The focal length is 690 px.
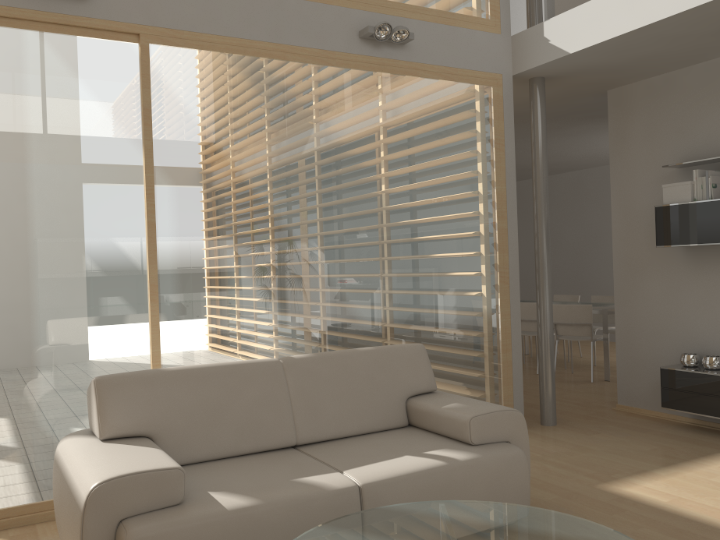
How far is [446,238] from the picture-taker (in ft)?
16.2

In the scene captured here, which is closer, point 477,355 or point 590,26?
point 590,26

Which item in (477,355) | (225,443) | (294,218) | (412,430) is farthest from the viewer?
(477,355)

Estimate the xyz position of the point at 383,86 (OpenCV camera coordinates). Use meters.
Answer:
(0.16, -1.25, 4.70)

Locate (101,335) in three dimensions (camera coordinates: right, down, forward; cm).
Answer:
(-143, 36, 380)

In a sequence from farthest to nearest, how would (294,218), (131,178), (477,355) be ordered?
1. (477,355)
2. (294,218)
3. (131,178)

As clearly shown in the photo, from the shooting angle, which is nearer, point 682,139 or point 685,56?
point 685,56

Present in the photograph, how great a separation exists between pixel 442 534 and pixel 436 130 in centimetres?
321

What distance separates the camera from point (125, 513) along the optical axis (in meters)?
2.46

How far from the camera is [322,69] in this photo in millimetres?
4477

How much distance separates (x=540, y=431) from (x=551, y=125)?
351 cm

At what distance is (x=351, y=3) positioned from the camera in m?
4.59

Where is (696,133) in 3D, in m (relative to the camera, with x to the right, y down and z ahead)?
(2.51, -1.02, 5.18)

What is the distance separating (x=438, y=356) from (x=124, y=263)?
2.24m

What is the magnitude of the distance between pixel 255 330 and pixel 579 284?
26.5 ft

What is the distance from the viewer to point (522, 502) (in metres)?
3.21

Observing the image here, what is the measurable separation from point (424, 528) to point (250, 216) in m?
2.37

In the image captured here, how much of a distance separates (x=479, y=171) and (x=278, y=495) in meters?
3.16

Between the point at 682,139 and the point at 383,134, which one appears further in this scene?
the point at 682,139

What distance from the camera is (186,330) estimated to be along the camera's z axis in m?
4.01

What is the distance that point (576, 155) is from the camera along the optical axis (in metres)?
9.47

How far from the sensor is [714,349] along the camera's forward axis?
5.11 meters

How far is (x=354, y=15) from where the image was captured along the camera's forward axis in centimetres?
460
